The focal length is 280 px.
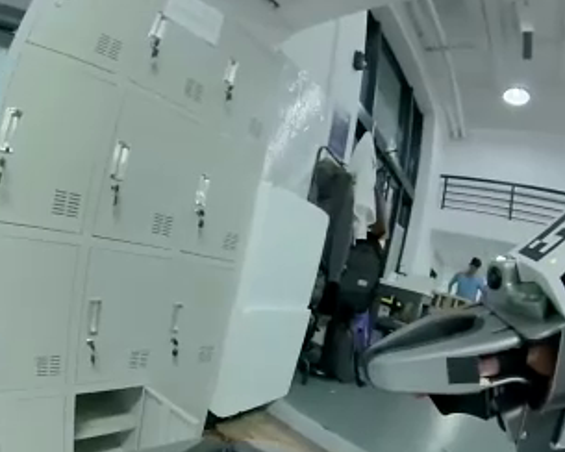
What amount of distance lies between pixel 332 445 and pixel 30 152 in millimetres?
1653

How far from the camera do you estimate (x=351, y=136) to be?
2869mm

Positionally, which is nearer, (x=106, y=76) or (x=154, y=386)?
(x=106, y=76)

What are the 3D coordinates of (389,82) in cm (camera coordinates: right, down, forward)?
(189.7, -254.1, 492.3)

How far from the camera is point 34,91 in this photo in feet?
1.756

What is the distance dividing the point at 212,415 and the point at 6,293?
106.7 cm

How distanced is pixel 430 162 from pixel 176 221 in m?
6.386

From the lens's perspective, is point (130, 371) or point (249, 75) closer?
point (130, 371)

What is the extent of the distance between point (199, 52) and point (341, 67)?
215.6 centimetres

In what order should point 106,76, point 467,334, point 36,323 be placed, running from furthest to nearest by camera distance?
point 106,76 → point 36,323 → point 467,334

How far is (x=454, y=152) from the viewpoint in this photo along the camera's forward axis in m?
6.887

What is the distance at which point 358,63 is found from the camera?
2895mm

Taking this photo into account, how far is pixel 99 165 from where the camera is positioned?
68.4 centimetres

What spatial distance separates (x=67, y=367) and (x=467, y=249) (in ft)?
26.082

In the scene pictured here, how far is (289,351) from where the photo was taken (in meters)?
1.380

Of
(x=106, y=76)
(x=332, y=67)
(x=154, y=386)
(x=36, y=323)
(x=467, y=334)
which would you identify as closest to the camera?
(x=467, y=334)

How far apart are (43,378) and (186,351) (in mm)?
518

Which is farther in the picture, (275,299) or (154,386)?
(275,299)

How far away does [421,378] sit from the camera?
0.569 ft

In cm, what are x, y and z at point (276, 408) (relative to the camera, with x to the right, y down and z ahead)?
(0.3, 100.1, 134.7)

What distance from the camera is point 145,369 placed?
79.8 centimetres

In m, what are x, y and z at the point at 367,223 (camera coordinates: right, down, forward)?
(0.568, -0.029, 1.927)

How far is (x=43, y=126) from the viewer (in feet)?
1.838
